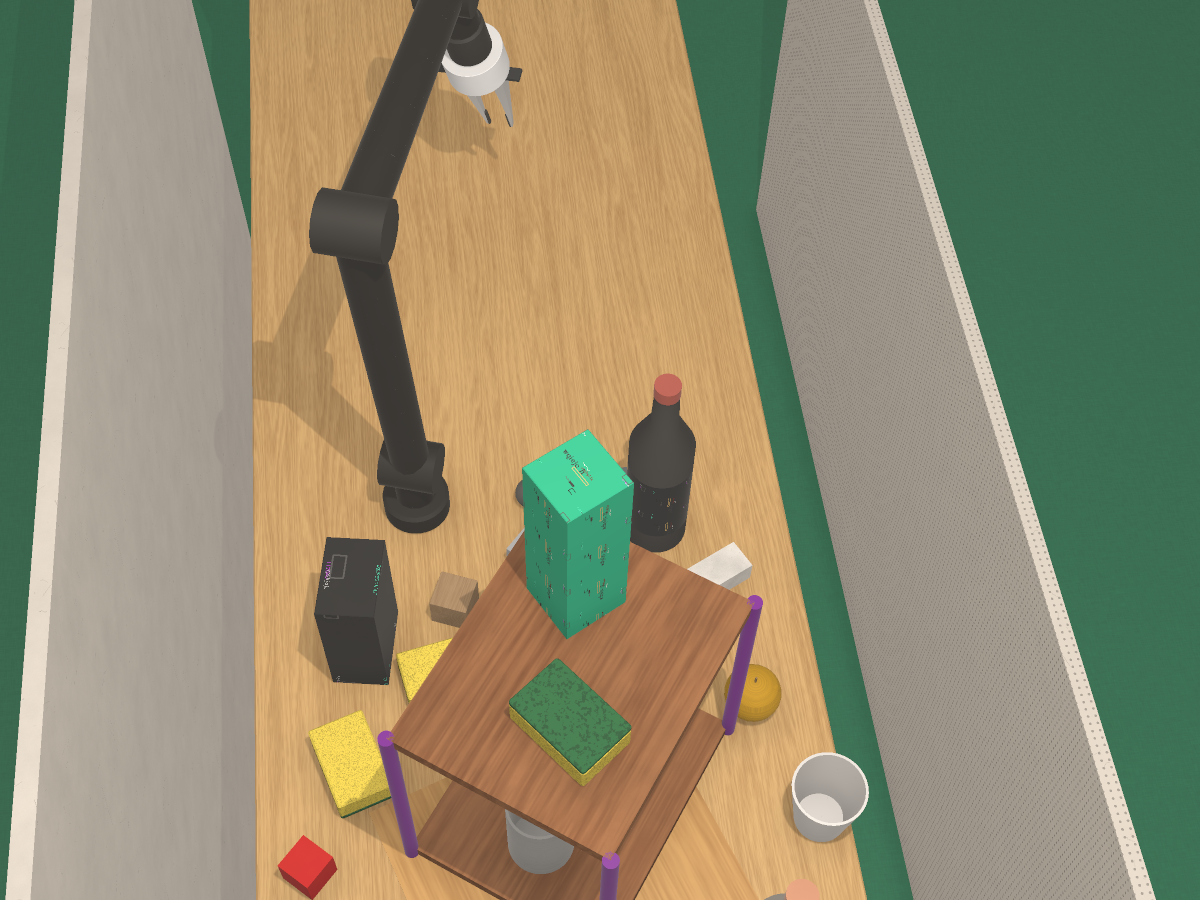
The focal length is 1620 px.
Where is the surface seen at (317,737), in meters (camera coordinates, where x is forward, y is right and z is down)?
(1.795, -0.313, 0.319)

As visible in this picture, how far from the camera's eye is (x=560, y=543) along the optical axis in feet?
4.649

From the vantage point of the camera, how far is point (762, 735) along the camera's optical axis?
1845 millimetres

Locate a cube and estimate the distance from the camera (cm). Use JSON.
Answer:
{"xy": [307, 867], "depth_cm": 170.9}

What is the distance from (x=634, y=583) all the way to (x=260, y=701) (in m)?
0.522

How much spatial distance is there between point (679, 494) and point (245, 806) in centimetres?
101.0

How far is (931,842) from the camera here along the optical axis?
7.912 ft

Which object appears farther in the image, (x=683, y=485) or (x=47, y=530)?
(x=683, y=485)

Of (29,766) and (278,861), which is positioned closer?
(29,766)

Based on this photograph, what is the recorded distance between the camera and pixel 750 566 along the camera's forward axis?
75.92 inches

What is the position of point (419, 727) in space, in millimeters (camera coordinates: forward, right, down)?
(1507, -168, 258)

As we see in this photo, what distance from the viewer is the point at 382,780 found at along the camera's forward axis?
1.769 metres

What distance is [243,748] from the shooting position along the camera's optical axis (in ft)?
8.245

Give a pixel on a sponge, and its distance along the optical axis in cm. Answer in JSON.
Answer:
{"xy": [351, 763], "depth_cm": 177.9}

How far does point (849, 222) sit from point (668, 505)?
2.831ft

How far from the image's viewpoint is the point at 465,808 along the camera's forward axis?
177.4 cm

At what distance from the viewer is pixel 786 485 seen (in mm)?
2960

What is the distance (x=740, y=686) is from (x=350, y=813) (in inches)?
17.78
